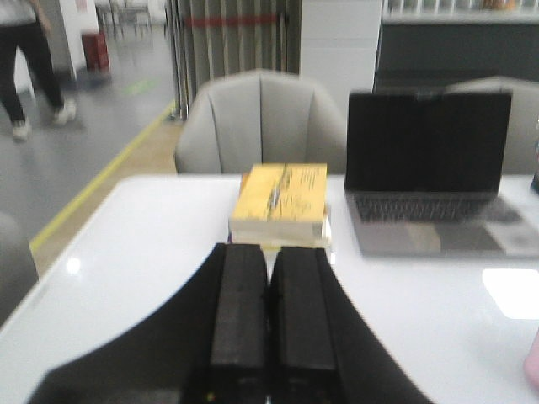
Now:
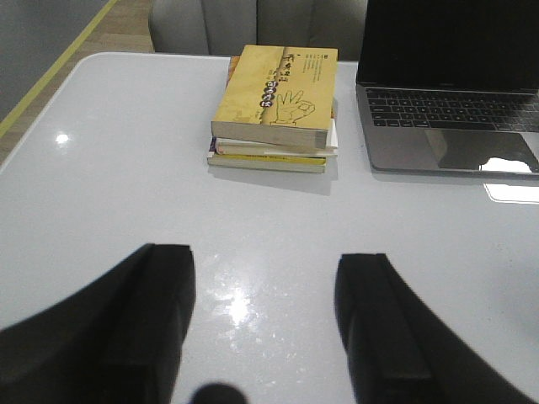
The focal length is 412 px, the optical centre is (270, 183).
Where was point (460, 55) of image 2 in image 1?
[426, 166]
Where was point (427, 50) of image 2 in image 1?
[399, 164]
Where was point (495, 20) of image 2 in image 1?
[449, 140]
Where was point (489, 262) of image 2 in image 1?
[465, 324]
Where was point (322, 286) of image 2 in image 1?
hidden
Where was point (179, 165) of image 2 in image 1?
[201, 257]
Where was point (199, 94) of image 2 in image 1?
[216, 204]
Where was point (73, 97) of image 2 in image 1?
[114, 210]
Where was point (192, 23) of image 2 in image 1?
[209, 153]
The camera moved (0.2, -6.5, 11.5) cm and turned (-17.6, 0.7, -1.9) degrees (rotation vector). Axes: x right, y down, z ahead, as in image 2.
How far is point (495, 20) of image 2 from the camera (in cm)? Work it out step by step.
In image 1: (449, 140)
Lens distortion: small
With the camera's turn undone = (449, 140) rotated by (17.6, -0.7, 1.9) degrees = (461, 11)
Parallax in x = 461 - 495 = -34 px
Pixels from centre = 461 - 270 = 191 px
Depth = (focal length * move right - pixels from centre * move ahead) / parallax = (412 * 0.2 - 191 * 11.5) / (-34) = (82.4 - 2196.5) / (-34) = -2114.1 / (-34) = 62.2 cm
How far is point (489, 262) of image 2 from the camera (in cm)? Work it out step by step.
In image 1: (465, 324)
Lens distortion: small
With the camera's turn undone = (465, 324) rotated by (17.6, -0.7, 1.9) degrees = (446, 198)
Parallax in y = 198 - 262 = -64 px
Pixels from centre = 198 - 183 = 15 px
Depth = (focal length * move down - pixels from centre * move ahead) / parallax = (412 * (-6.5) - 15 * 11.5) / (-64) = (-2678 - 172.5) / (-64) = -2850.5 / (-64) = 44.5 cm
